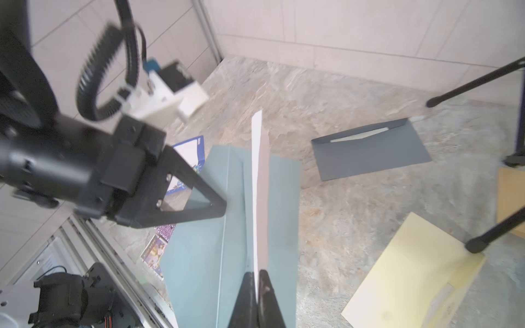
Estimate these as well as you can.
Teleop here, how wide is the dark grey envelope seen at (394,148) so I can set the jaws? Tell me briefly.
I'd estimate 11.3 centimetres.

Length of the straight line joining the dark grey envelope seen at (394,148) and the blue envelope seen at (206,260)? Tell me briefly.
Close to 45.0 centimetres.

